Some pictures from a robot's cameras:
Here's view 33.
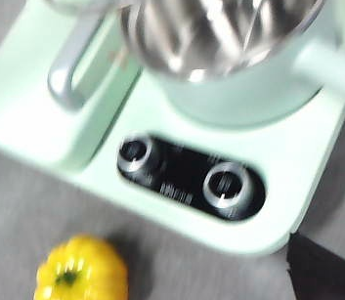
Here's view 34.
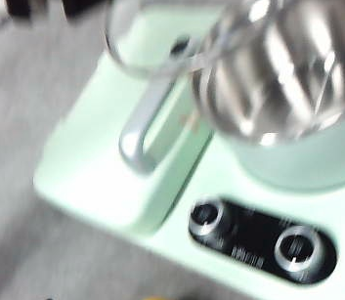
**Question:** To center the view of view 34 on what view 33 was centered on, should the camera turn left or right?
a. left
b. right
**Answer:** b. right

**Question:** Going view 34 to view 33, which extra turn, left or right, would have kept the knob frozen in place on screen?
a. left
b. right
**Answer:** a. left

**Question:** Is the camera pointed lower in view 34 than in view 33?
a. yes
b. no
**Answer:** b. no

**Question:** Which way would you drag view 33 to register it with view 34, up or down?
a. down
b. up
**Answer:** a. down

